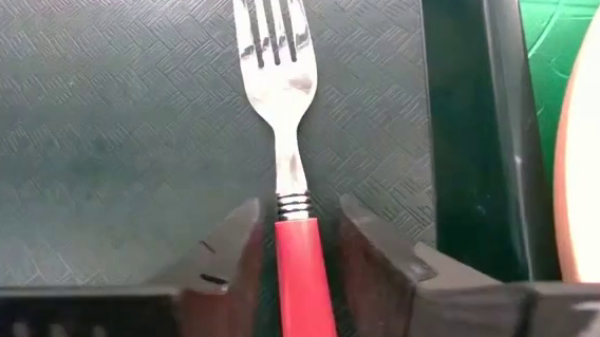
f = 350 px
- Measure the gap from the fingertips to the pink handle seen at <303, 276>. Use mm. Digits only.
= 19
